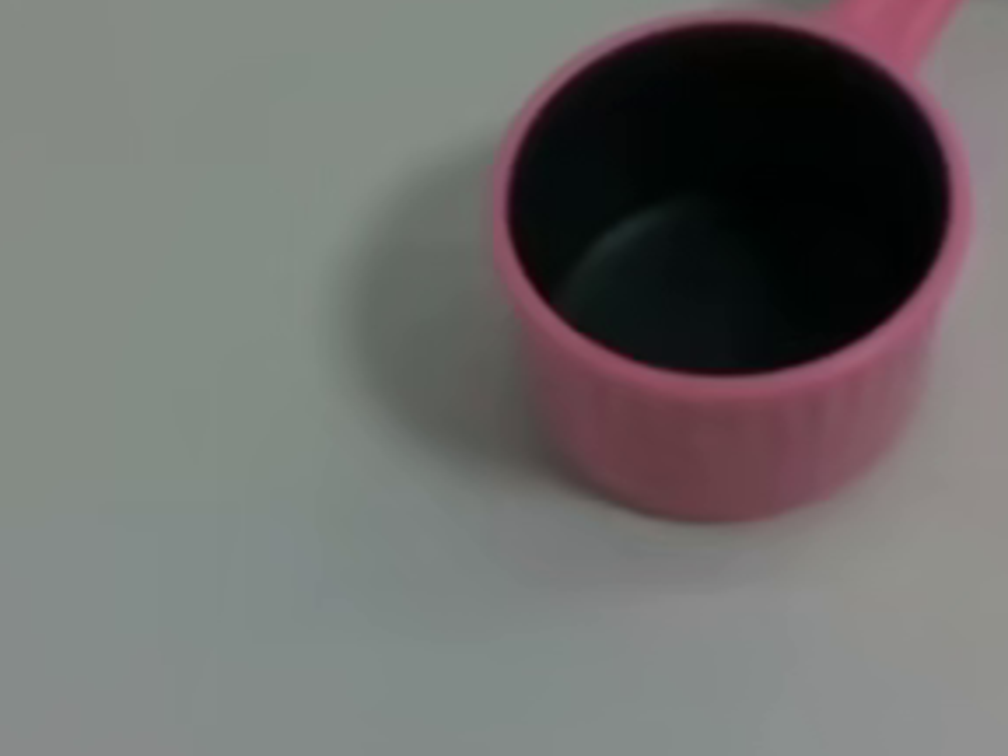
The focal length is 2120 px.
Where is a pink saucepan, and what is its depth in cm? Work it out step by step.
Pixel: (729, 194)
Edges: (599, 47), (965, 166)
Span in the image = sqrt((965 - 599)**2 + (166 - 47)**2) = 385 px
True span ~ 7.4 cm
Depth = focal length * true span / span in the image = 2120 * 7.4 / 385 = 40.7 cm
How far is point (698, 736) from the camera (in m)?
0.39
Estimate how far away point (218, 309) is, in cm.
46.4
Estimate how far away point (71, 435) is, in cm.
44.7
